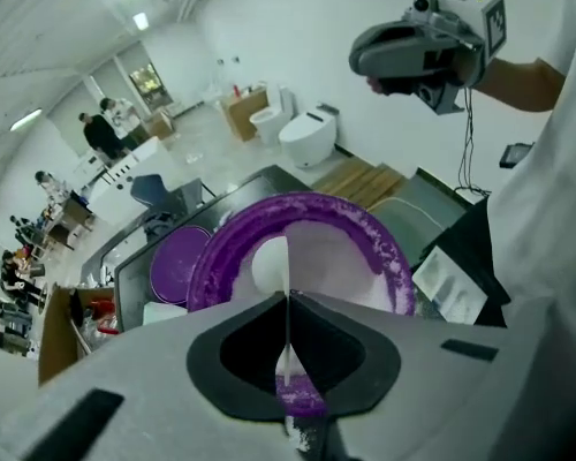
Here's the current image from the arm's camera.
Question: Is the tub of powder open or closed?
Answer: The tub is open, with the white powder inside visible.

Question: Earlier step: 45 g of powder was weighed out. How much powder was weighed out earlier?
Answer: 45 g of powder

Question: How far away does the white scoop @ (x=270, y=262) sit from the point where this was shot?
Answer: around 0.13 meters

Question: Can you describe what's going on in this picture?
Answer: A gripper is held over a round tub containing white powder in a bright, white-walled room. Another gripper-like device is held up by a person's hand at the upper right. Toilets stand by the wall, and several people are at the far left side of the room.

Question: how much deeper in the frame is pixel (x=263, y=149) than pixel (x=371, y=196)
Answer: around 0.93 meters

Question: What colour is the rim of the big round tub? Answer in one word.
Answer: Purple

